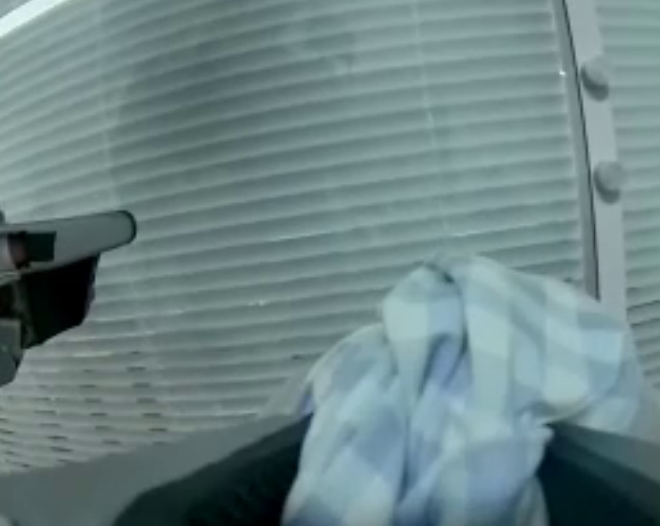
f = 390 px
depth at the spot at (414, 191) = 15 in.
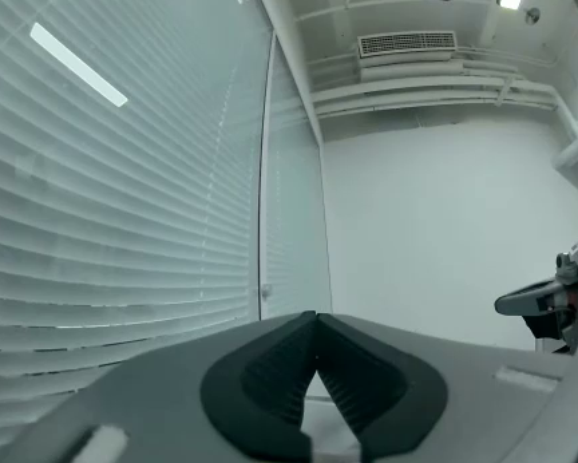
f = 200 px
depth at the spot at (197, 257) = 14 in.
